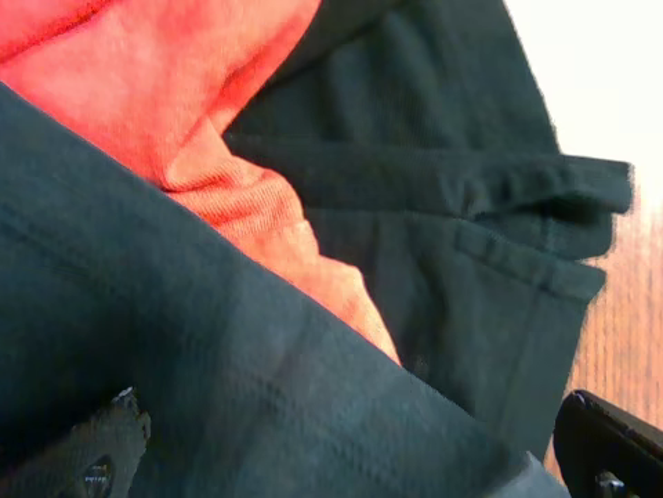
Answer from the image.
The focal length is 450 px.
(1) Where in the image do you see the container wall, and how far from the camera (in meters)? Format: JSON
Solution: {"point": null, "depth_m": null}
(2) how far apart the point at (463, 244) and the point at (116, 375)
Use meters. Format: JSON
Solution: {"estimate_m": 0.088}
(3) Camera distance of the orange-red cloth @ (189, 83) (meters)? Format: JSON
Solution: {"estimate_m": 0.098}
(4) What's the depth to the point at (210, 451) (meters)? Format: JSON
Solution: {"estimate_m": 0.099}
